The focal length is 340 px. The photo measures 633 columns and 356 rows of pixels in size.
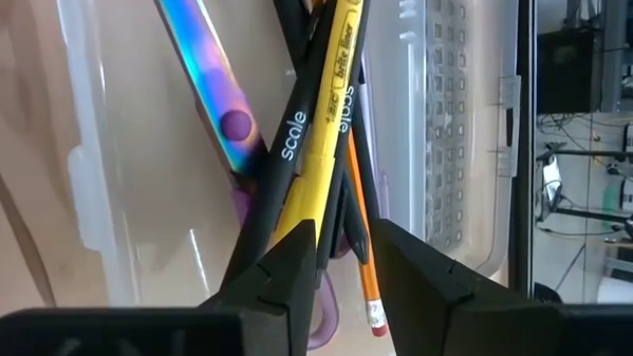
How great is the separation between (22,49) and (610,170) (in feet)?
14.37

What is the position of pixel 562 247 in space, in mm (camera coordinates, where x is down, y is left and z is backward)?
(633, -2233, -3078)

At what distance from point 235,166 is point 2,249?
70 mm

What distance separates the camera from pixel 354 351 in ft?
0.69

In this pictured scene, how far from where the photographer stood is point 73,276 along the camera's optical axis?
0.11 meters

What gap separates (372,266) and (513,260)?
0.914 feet

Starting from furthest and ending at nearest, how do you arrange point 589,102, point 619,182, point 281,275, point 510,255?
1. point 619,182
2. point 589,102
3. point 510,255
4. point 281,275

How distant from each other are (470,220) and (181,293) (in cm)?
23.0

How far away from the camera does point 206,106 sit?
10.2 cm

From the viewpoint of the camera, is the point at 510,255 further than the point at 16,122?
Yes

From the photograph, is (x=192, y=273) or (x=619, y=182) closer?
(x=192, y=273)

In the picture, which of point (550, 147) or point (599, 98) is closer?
point (599, 98)

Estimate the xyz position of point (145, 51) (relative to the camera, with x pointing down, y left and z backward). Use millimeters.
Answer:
(-44, 59, -119)

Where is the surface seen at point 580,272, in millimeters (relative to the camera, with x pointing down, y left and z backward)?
(964, -2704, -3467)

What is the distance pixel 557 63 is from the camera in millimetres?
2020

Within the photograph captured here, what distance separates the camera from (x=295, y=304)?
0.211 feet

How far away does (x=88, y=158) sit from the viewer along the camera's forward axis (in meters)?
0.11

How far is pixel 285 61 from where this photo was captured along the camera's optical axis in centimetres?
15.4

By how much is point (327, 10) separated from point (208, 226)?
0.10m

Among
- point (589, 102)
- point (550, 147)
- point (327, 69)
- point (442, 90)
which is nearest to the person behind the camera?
point (327, 69)

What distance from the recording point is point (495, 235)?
0.28 meters

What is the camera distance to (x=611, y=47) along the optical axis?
6.259ft

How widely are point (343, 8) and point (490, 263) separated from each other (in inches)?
9.36
